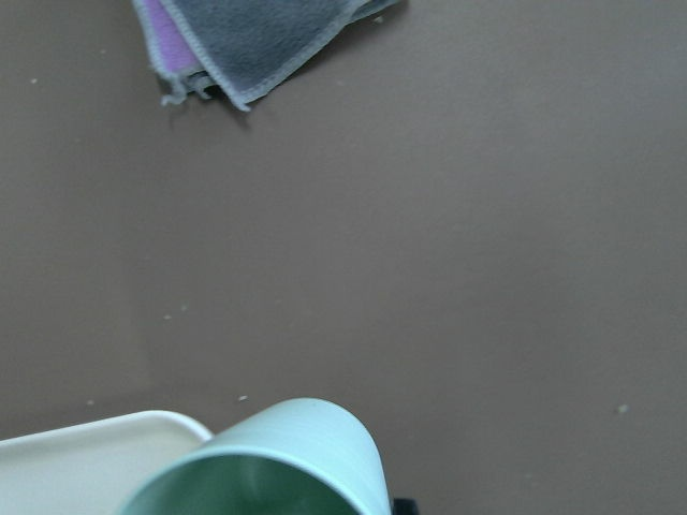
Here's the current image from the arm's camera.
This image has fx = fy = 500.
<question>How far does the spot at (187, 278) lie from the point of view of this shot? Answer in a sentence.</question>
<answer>The spot at (187, 278) is at a depth of 0.241 m.</answer>
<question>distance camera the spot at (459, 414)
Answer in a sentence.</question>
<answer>The depth at the spot at (459, 414) is 0.217 m.</answer>
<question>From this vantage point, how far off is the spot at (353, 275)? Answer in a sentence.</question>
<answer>The camera is separated from the spot at (353, 275) by 0.231 m.</answer>
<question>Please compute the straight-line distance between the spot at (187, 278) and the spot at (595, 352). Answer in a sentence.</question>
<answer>The spot at (595, 352) lies at a distance from the spot at (187, 278) of about 0.189 m.</answer>
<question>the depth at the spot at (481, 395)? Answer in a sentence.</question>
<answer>The camera sees the spot at (481, 395) at a depth of 0.217 m.</answer>
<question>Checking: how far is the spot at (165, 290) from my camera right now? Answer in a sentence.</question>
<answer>Relative to the camera, the spot at (165, 290) sits at a depth of 0.242 m.</answer>
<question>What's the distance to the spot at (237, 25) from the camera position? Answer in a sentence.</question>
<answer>Looking through the camera, the spot at (237, 25) is about 0.244 m away.</answer>
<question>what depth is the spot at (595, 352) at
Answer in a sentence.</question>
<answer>The spot at (595, 352) appears at a camera distance of 0.213 m.</answer>
